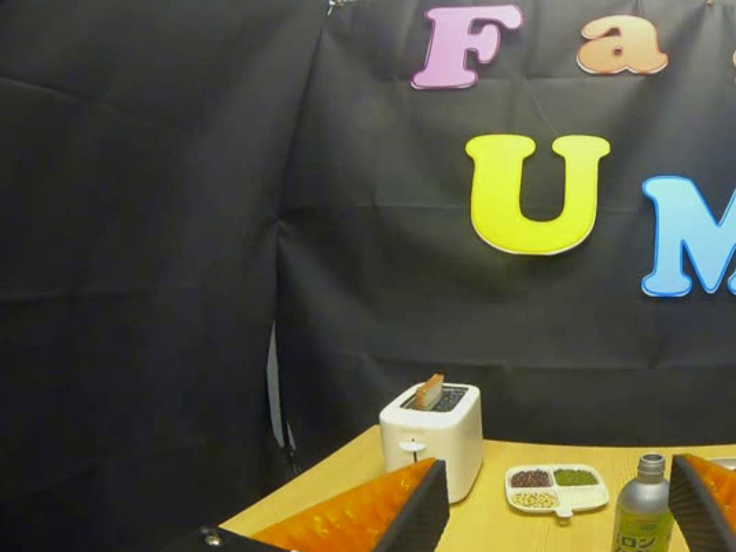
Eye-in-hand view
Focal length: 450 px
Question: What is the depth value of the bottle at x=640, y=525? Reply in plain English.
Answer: Measured from the camera, the bottle at x=640, y=525 is 0.294 m away.

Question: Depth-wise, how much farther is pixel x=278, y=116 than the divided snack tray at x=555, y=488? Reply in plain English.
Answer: Taking the divided snack tray at x=555, y=488 as the reference, pixel x=278, y=116 is farther away by 0.559 m.

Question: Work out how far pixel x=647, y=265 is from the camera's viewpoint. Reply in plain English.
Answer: The z-distance from the camera to pixel x=647, y=265 is 0.795 m.

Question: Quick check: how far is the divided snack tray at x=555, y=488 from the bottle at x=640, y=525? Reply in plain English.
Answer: In the real scene, the divided snack tray at x=555, y=488 and the bottle at x=640, y=525 are separated by 0.291 m, point to point.

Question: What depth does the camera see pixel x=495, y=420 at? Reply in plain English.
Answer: From where the picture was taken, pixel x=495, y=420 is about 0.879 m away.

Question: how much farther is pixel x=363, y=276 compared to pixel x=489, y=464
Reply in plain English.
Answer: The depth gap between pixel x=489, y=464 and the farther pixel x=363, y=276 is 0.334 m.

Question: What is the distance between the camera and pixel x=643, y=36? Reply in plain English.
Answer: Pixel x=643, y=36 is at a depth of 0.867 m.

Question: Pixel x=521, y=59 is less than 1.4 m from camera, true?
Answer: Yes.

